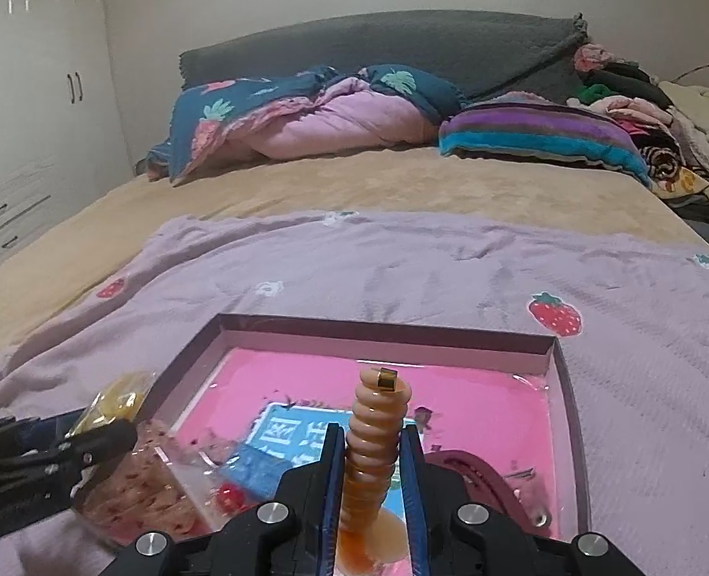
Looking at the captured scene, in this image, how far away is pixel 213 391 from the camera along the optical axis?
319 millimetres

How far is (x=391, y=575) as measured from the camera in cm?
17.0

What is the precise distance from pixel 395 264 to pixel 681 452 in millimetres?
362

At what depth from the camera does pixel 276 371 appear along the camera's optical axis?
1.093 ft

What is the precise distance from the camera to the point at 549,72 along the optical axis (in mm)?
1520

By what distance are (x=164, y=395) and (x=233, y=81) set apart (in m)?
1.351

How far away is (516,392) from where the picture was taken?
0.917ft

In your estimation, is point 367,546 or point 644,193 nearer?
point 367,546

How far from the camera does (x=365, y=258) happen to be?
1.609ft

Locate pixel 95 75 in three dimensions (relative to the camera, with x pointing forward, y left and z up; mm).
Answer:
(1967, 1739, 1506)

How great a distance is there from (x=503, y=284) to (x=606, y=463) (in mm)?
240

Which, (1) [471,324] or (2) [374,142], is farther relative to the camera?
(2) [374,142]

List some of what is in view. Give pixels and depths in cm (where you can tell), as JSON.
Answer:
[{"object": "orange spiral hair tie", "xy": [375, 432]}, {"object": "pink floor", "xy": [479, 393], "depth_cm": 28.3}, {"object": "striped cushion", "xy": [537, 135], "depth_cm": 94.4}]

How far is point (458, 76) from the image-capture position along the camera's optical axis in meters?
1.644

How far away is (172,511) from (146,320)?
0.275 meters

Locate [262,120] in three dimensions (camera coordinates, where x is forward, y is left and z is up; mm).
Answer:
(1129, 285, 525)

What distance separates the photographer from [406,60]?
1677mm

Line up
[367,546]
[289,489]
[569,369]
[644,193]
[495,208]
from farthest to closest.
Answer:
[644,193], [495,208], [569,369], [367,546], [289,489]
